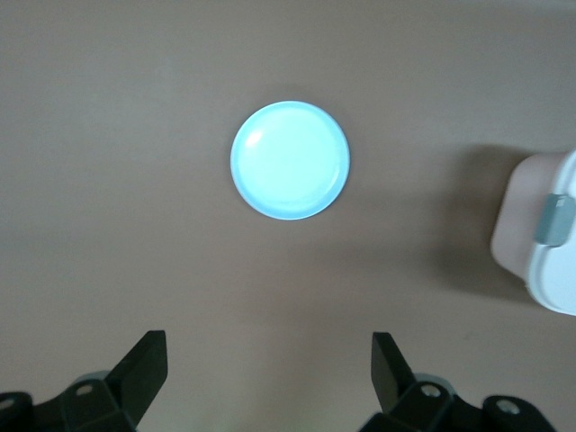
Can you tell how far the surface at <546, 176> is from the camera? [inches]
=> It's about 18.5 inches away.
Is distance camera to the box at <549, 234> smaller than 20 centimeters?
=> No
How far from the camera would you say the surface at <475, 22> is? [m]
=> I'd say 0.536 meters.
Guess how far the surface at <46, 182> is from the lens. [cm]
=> Approximately 56.9 centimeters.
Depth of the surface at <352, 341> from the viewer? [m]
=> The depth is 0.630 meters.
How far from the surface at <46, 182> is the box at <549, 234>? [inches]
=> It comes to 29.4 inches.
